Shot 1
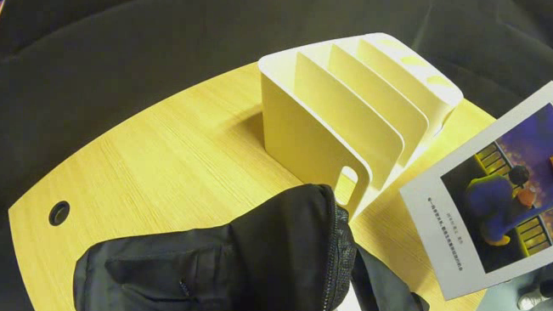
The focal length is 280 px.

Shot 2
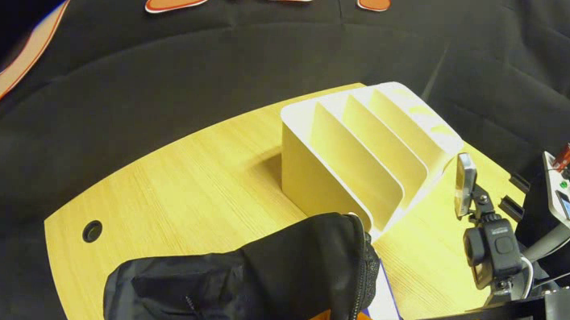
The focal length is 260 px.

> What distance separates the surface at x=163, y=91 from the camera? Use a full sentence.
The distance between the lens and the surface at x=163, y=91 is 20 in.
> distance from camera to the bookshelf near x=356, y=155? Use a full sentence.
The scene depth at the bookshelf near x=356, y=155 is 17 in.
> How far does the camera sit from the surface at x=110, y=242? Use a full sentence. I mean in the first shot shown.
From where the picture was taken, the surface at x=110, y=242 is about 12 in away.
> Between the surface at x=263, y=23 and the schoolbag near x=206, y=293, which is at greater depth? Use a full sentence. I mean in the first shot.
Measured from the camera, the farther of the surface at x=263, y=23 and the schoolbag near x=206, y=293 is the surface at x=263, y=23.
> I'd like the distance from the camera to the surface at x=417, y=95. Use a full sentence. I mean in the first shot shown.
The range from the camera to the surface at x=417, y=95 is 18 in.
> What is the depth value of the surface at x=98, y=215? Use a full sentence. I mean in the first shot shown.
The surface at x=98, y=215 lies at roughly 16 in from the camera.
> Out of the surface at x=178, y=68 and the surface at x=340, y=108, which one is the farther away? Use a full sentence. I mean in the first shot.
Between the surface at x=178, y=68 and the surface at x=340, y=108, the greater distance from the camera belongs to the surface at x=178, y=68.
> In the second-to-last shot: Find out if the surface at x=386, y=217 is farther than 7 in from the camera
yes
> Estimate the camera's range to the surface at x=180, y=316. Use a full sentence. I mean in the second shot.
The range from the camera to the surface at x=180, y=316 is 11 in.
